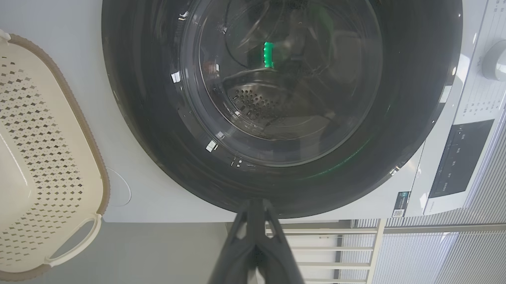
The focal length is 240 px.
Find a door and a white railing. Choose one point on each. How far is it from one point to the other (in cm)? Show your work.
Door: at (143, 118), depth: about 34.6 cm
White railing: at (332, 266), depth: about 154.1 cm
Offset across the image: about 96.2 cm
Depth offset = 154.1 - 34.6 = 119.5 cm
Total distance = sqrt(offset across the image^2 + depth offset^2) = sqrt(96.2^2 + 119.5^2) = 153.4 cm
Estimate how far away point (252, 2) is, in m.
0.325
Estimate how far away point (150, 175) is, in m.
0.459
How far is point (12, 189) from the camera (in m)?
0.379
